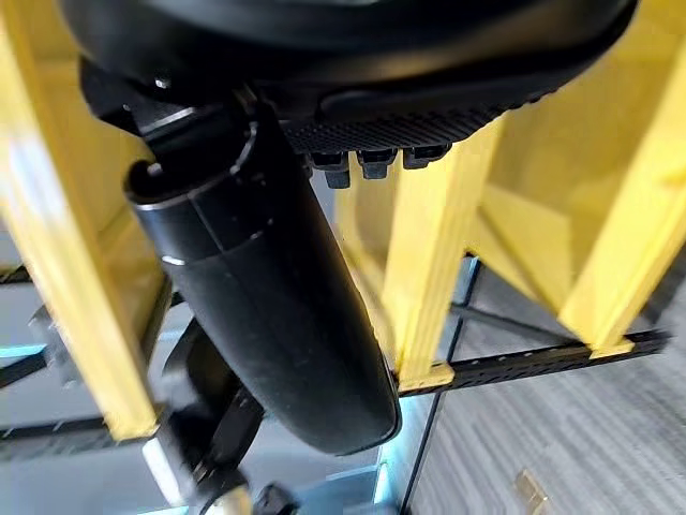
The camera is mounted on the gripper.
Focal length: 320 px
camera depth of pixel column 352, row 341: 7.4 centimeters.
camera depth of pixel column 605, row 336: 58.6 centimeters.
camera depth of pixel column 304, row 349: 6.9 centimeters.
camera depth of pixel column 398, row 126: 7.0 centimeters.
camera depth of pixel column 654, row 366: 68.5 centimeters.
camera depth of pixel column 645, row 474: 70.3 centimeters.
